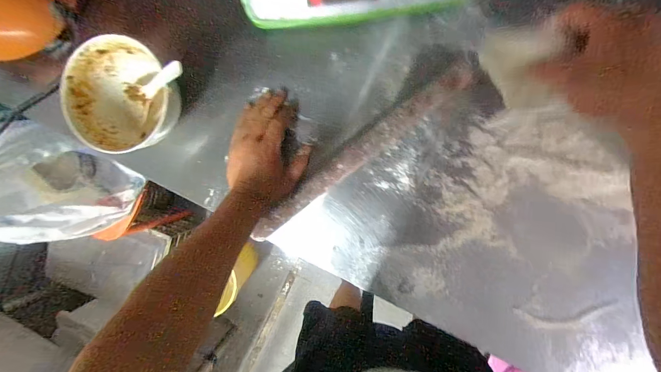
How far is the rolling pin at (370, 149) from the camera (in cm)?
43.9
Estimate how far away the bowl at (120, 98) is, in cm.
44.1
